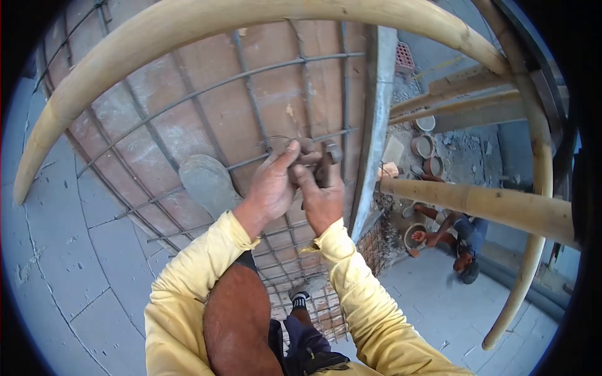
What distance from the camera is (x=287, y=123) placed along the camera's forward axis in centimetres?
39.2

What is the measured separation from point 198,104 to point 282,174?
21.2cm

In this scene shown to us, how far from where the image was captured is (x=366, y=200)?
1.921 ft

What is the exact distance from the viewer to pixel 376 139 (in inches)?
15.93

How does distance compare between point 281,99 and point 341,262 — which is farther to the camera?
point 281,99

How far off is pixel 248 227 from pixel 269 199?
2.15 inches

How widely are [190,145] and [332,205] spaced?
316 mm

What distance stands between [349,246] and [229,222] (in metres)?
0.194

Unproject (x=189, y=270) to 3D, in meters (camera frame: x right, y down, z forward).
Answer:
(-0.157, 0.111, 0.247)

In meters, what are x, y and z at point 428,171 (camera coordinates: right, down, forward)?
(1.535, -0.289, 1.774)

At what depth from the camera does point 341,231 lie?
0.298m

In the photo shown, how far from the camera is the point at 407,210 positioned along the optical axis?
1.919m

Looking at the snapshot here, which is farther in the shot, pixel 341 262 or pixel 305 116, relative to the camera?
pixel 305 116

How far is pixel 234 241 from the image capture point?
273mm

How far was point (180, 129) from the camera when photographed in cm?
32.7

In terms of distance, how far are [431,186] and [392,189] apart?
0.734 ft

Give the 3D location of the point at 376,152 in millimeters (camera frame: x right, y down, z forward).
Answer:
(203, -110, 431)

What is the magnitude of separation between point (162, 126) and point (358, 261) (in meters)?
0.451

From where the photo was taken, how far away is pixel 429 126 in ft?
5.317

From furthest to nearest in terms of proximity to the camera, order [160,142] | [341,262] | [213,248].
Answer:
[160,142] → [341,262] → [213,248]

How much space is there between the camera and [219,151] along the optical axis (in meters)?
0.383

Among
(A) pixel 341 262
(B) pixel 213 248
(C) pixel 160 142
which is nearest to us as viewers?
(B) pixel 213 248

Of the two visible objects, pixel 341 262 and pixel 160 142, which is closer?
pixel 341 262
